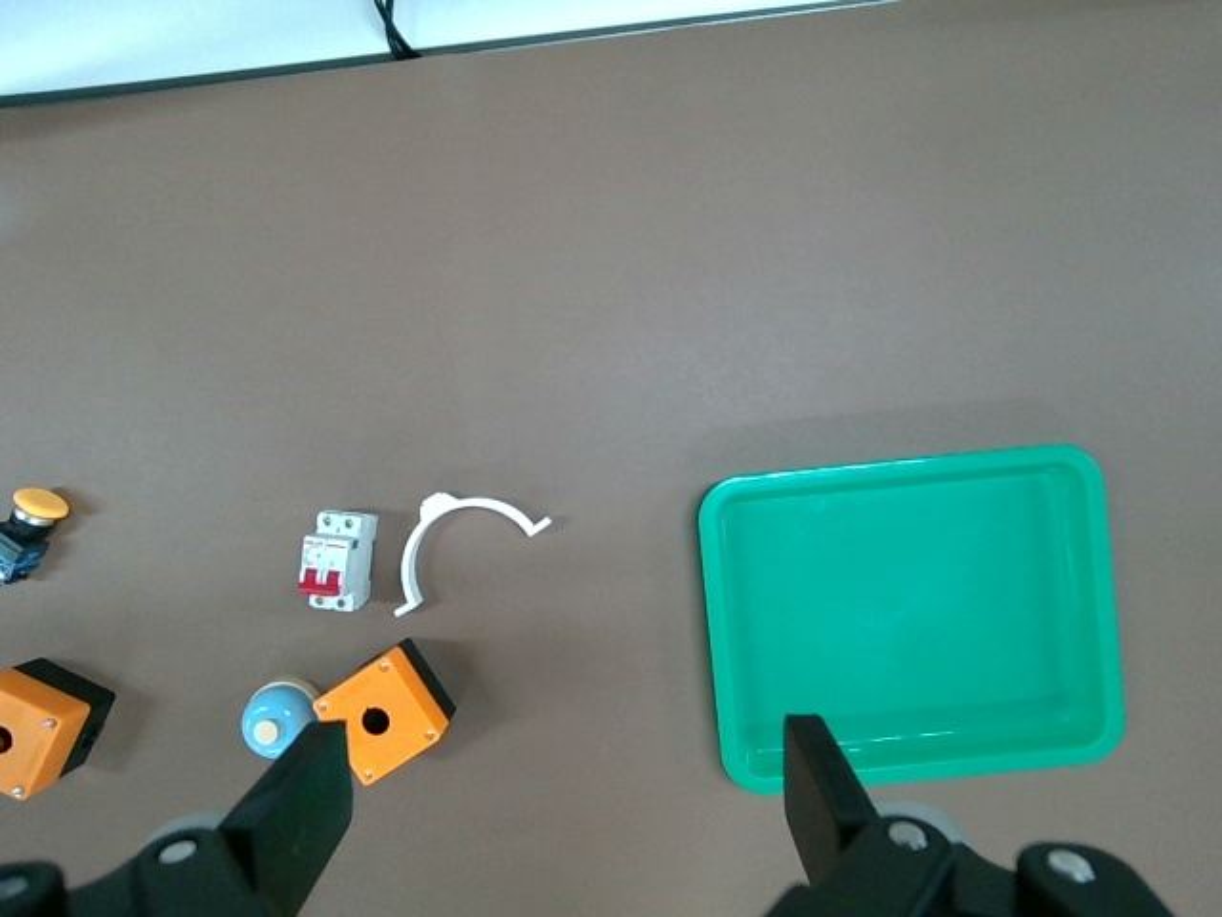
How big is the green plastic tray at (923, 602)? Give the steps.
Real span: about 33.3 cm
Edges: (711, 638), (1114, 600)
Apparent span = sqrt((1114 - 711)^2 + (638 - 600)^2) = 405 px
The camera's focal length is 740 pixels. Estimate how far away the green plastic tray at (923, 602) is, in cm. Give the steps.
Distance = focal length * real span / apparent span = 740 * 33.3 / 405 = 60.8 cm
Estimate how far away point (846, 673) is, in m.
0.623
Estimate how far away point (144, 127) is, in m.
0.625
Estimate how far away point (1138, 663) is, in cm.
62.2
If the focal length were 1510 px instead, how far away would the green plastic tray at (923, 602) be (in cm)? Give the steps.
Distance = focal length * real span / apparent span = 1510 * 33.3 / 405 = 124.2 cm
